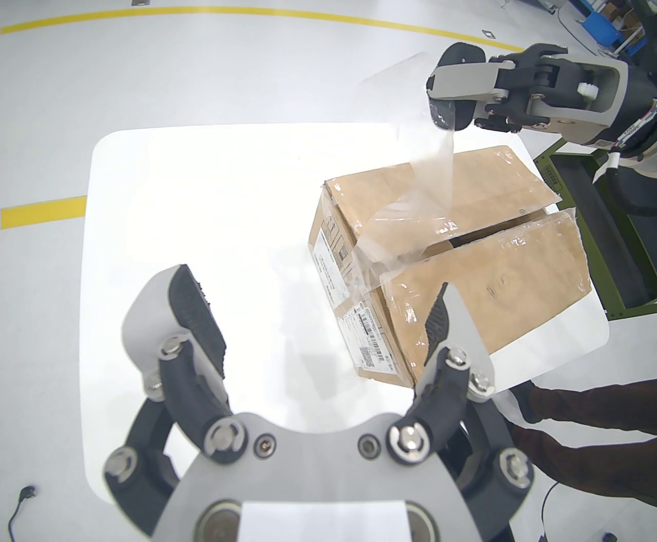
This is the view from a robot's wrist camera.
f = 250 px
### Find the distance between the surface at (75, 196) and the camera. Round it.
99 centimetres

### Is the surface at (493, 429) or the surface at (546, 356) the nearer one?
the surface at (493, 429)

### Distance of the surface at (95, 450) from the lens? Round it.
29 centimetres

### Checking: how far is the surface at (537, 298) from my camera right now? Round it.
28 centimetres

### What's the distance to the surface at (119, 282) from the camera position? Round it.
35 centimetres

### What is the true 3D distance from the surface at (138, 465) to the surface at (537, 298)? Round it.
38 centimetres

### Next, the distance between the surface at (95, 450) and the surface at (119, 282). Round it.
23 centimetres

